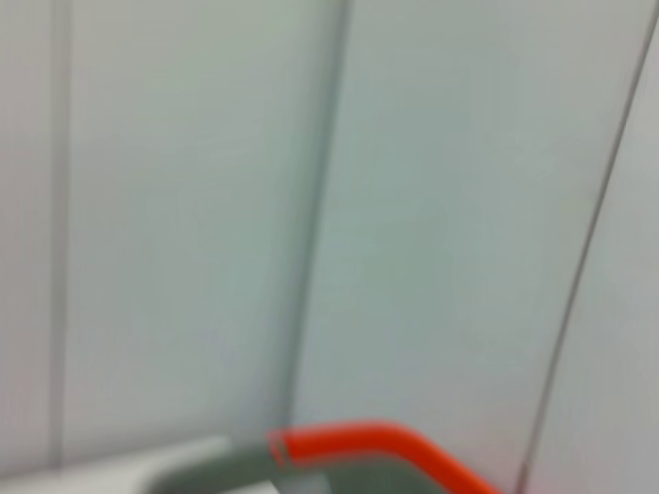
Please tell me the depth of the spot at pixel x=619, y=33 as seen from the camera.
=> 41.0 cm
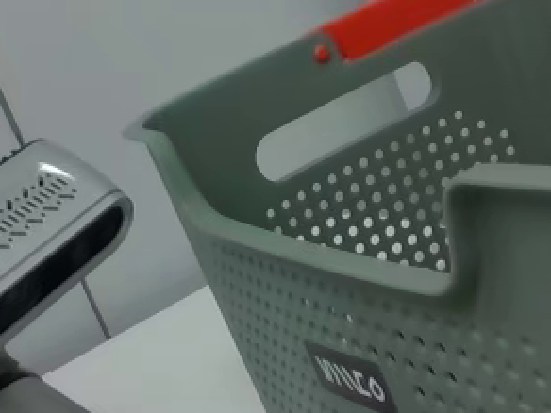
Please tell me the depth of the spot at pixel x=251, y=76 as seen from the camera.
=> 58.5 cm
